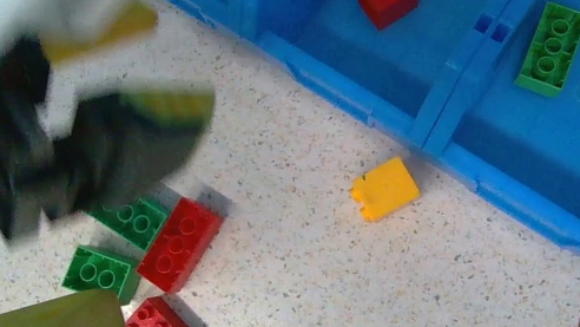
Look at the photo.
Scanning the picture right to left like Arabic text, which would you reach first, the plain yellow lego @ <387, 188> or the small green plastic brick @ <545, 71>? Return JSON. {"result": "the small green plastic brick"}
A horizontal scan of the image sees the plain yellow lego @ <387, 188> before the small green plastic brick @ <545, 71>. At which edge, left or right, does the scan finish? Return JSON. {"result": "right"}
